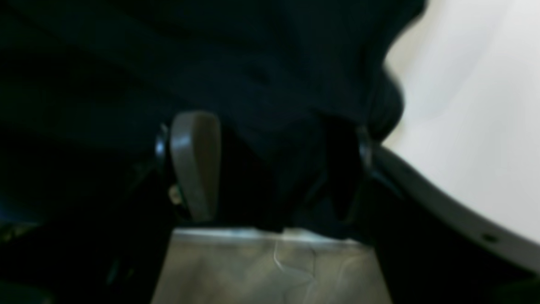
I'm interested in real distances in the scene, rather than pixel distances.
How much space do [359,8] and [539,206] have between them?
0.234 meters

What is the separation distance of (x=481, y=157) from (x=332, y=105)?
0.143 meters

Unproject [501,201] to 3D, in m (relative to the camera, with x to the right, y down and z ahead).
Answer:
(0.186, 0.039, 0.197)

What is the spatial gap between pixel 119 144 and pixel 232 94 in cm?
5.7

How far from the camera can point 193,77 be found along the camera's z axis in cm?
11.8

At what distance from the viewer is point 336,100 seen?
122 millimetres

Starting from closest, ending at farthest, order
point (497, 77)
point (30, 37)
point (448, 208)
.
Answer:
point (448, 208) < point (30, 37) < point (497, 77)

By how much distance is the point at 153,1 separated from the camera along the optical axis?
11.2 cm

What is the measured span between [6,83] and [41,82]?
13mm

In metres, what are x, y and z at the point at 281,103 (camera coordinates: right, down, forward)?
(0.005, -0.023, 0.120)

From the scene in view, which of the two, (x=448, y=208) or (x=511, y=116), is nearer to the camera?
(x=448, y=208)

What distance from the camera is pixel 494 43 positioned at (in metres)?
0.166

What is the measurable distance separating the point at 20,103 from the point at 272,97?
0.109 meters

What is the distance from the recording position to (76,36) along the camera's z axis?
0.110 metres

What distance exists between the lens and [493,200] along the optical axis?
0.641 ft

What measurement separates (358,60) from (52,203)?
0.159 metres

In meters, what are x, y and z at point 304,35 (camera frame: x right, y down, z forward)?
(0.016, -0.054, 0.116)

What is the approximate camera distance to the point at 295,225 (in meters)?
0.140

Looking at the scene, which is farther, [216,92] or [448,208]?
[216,92]

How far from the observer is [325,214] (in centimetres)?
13.7

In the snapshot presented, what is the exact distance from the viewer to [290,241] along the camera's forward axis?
0.146 m

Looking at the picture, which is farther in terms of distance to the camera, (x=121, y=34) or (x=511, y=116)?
(x=511, y=116)

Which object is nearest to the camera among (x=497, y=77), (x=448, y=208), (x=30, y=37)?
(x=448, y=208)
